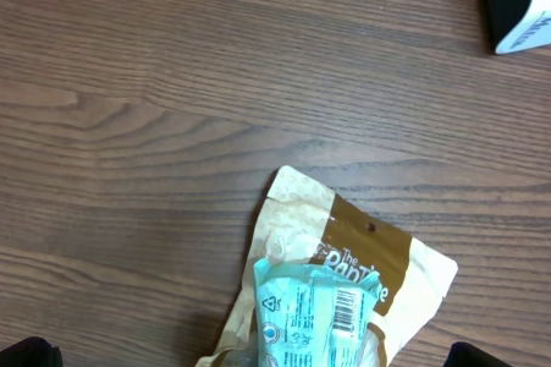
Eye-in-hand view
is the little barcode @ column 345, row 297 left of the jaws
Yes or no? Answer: no
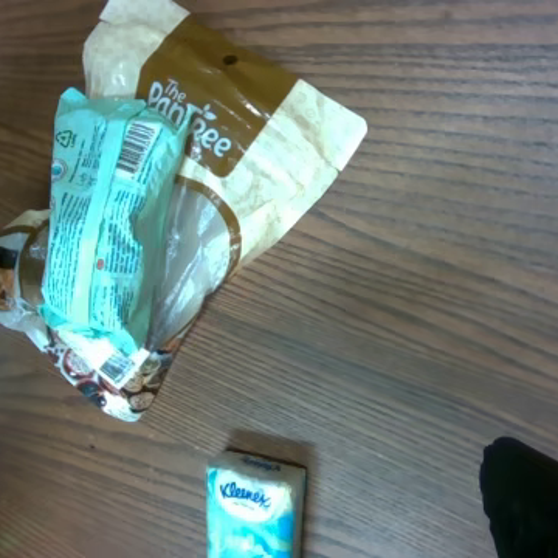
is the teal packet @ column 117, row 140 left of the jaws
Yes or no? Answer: yes
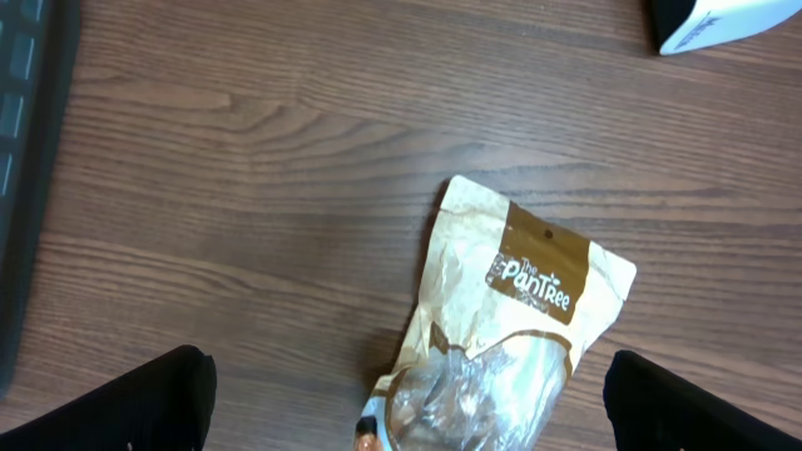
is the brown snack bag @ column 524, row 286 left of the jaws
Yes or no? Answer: no
